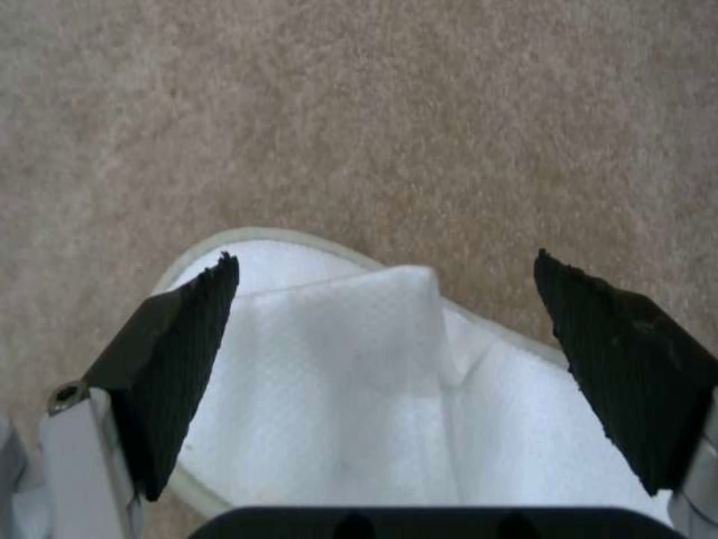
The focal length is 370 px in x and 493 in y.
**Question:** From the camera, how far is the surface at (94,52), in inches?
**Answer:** 10 in.

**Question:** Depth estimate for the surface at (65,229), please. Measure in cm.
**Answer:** 21 cm.

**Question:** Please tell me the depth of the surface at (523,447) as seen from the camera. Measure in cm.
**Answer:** 16 cm.

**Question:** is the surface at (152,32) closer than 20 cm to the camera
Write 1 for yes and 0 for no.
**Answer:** 0

